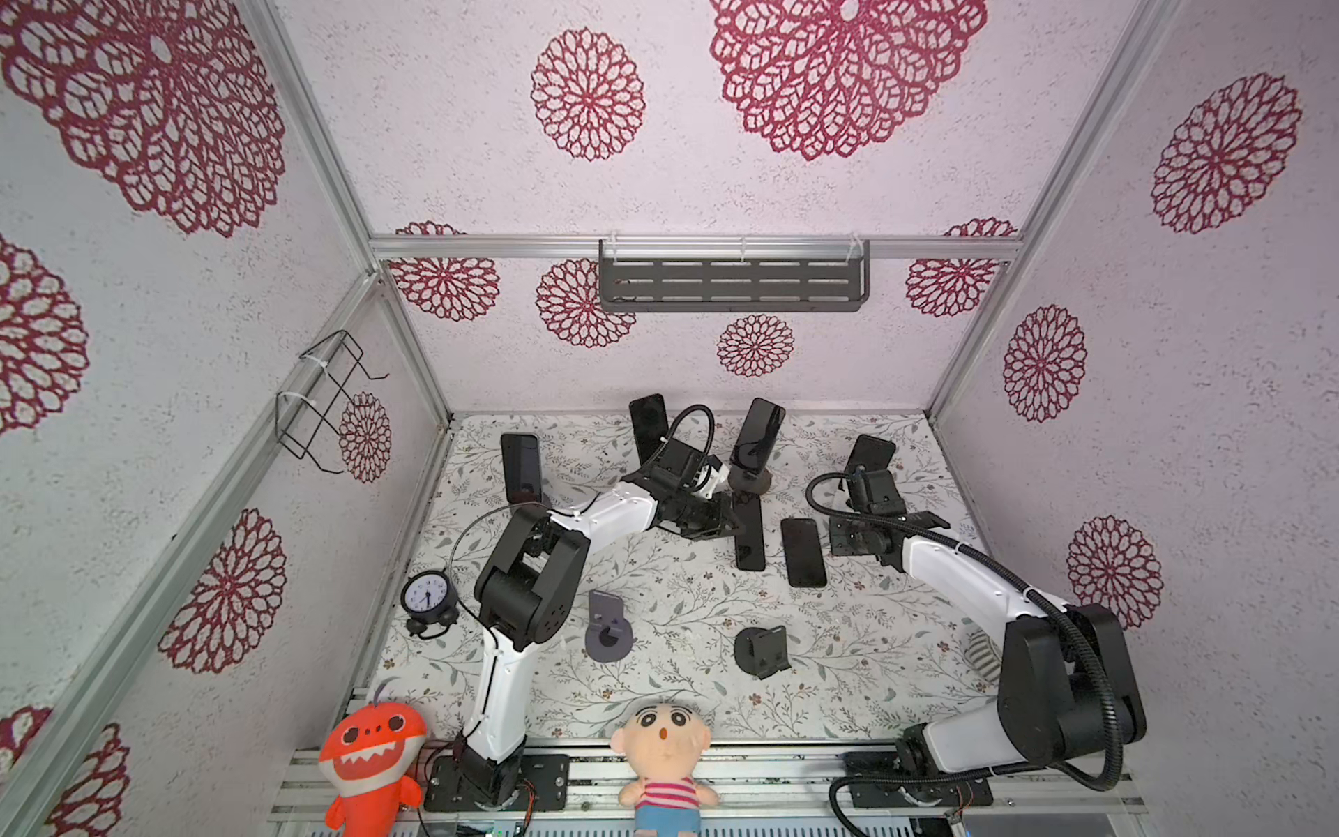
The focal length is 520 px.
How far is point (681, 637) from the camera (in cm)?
89.9
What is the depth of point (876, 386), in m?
1.246
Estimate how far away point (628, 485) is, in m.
0.728
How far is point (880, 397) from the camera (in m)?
1.262
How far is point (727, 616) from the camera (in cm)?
92.2
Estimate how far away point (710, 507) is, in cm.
86.8
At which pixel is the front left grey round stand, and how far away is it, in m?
(609, 636), 0.846 m
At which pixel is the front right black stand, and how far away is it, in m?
(756, 644), 0.803 m
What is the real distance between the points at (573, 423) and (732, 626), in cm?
59.5
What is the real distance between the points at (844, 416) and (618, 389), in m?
0.549
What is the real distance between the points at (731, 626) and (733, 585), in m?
0.079
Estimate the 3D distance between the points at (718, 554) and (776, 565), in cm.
11.1
